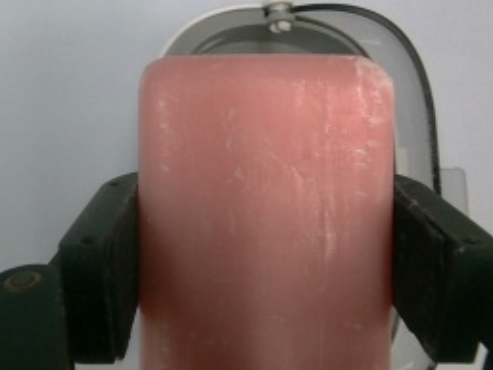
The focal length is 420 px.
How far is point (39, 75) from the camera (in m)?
0.171
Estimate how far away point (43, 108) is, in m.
0.171
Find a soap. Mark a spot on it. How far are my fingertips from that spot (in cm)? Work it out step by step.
Where the fingertips would meet: at (258, 206), depth ≈ 11.2 cm
Soap: at (267, 125), depth ≈ 8.0 cm
Forward = object depth − fingertip depth = 8.0 − 11.2 = -3.2 cm
Right of the fingertips ≈ -0.1 cm
Down from the fingertips ≈ -1.7 cm
Distance = √(forward² + right² + down²) = √((-3.2)² + (-0.1)² + (-1.7)²) = 3.6 cm
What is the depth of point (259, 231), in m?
0.081
